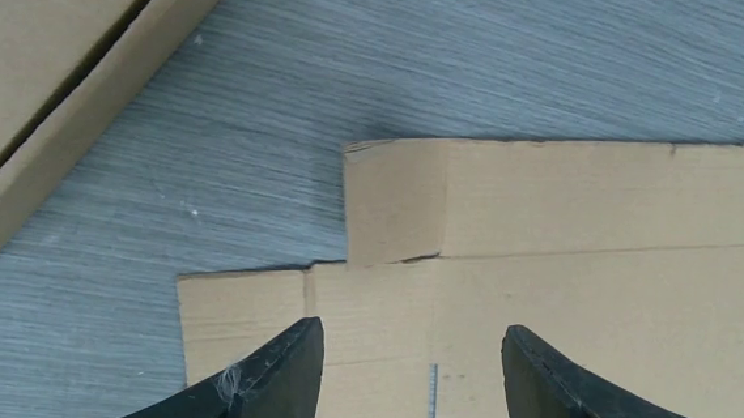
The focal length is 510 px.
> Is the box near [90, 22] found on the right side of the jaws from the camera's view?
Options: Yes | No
No
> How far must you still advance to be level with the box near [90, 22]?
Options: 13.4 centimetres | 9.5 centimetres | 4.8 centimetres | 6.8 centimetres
6.8 centimetres
